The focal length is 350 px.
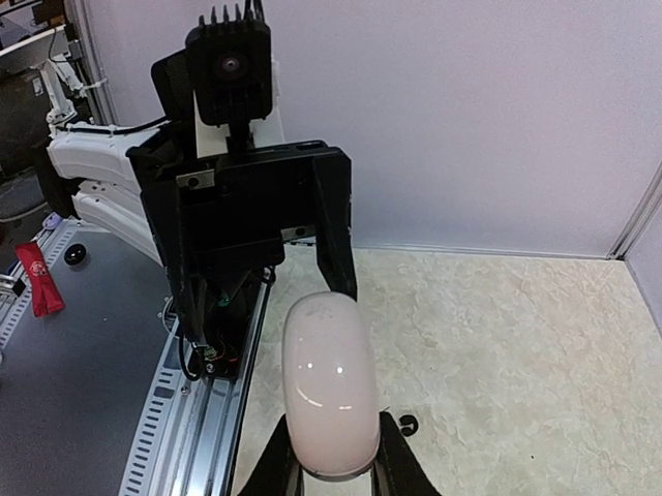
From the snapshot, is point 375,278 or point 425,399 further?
point 375,278

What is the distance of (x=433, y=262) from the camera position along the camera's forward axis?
56.9cm

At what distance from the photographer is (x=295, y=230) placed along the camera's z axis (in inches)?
8.17

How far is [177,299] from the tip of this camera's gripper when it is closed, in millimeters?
78

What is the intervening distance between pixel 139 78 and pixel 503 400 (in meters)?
0.705

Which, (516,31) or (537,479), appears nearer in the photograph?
(537,479)

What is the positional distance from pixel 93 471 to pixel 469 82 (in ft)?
2.364

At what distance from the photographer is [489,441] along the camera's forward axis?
0.358m

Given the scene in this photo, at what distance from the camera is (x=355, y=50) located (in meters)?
0.416

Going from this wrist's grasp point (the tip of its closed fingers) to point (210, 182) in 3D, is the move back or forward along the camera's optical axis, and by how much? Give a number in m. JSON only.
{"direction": "forward", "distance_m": 0.084}

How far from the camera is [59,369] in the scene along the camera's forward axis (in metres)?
0.406

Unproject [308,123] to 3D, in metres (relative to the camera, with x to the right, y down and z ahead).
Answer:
(-0.035, -0.181, 0.497)

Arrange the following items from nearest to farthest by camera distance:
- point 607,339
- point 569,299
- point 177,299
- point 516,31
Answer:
point 177,299 → point 516,31 → point 607,339 → point 569,299

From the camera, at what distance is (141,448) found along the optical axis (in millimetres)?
344

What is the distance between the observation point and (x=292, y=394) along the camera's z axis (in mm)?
67

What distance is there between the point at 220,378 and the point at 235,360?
0.105 ft

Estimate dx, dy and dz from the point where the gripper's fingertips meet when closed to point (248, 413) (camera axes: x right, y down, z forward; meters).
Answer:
(-0.103, 0.152, 0.298)

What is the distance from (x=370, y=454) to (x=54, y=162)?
0.465 meters

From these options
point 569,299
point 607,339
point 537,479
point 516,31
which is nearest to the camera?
point 537,479

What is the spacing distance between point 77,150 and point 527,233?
719 millimetres

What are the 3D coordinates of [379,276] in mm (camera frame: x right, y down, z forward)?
(73, 47, 549)

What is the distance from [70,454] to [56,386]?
113mm

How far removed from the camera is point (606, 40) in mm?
340

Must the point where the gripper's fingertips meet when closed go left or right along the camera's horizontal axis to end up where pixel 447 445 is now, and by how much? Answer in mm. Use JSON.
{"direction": "right", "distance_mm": 136}

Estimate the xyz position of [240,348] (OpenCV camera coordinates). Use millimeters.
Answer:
(-123, 137, 449)

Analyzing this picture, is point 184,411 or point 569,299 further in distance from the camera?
point 569,299

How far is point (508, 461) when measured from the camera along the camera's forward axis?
0.336 metres
